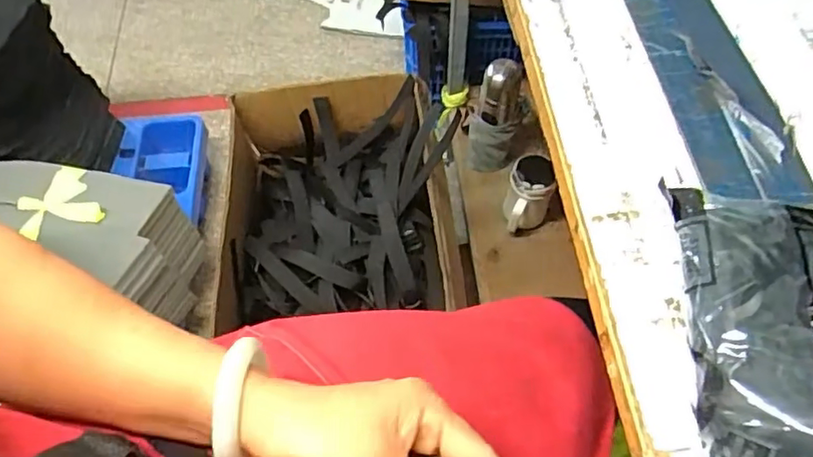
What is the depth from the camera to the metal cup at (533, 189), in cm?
100.3
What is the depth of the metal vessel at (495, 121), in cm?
103.0
